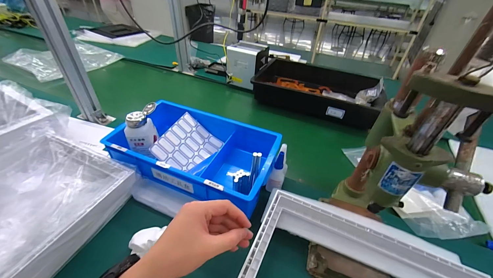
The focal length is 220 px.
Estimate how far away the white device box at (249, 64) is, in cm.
84.5
